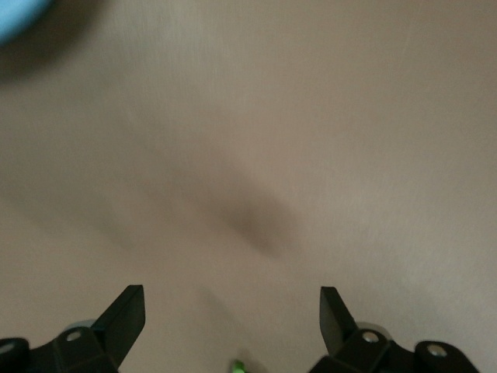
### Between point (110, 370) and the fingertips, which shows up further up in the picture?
the fingertips

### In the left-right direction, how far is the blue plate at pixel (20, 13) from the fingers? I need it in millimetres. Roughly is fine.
left: 111 millimetres

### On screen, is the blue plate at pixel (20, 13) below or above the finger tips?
above

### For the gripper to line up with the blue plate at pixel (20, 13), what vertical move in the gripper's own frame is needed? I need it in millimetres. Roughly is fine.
up: 155 millimetres

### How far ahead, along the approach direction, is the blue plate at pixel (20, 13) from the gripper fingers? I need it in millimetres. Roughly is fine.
7 millimetres

